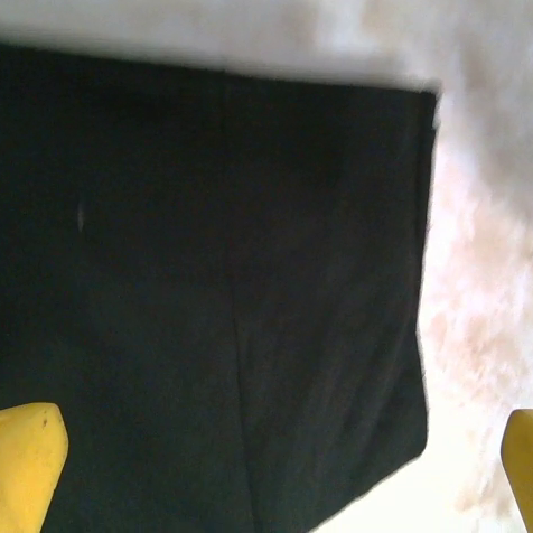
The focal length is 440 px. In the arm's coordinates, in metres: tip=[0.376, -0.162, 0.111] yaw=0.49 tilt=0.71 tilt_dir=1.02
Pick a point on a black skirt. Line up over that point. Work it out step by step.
Black skirt: pixel (177, 287)
Spot straight below the gripper: (149, 341)
Error right in the picture ≈ 0.011 m
Error up in the picture ≈ 0.019 m
Picture right, in the arm's axes = (cos(yaw), sin(yaw)) = (cos(0.49), sin(0.49)) = (0.882, 0.471)
Picture up, in the arm's axes = (-sin(yaw), cos(yaw)) = (-0.471, 0.882)
Move = error right * picture right + error up * picture up = 0.011 * (0.882, 0.471) + 0.019 * (-0.471, 0.882) = (0.001, 0.022) m
New position = tip + move = (0.376, -0.162) + (0.001, 0.022) = (0.377, -0.140) m
Distance to move = sqrt(0.001^2 + 0.022^2) = 0.022 m
Lined up before the move (within 0.02 m)? 0.022 >= 0.02, so no
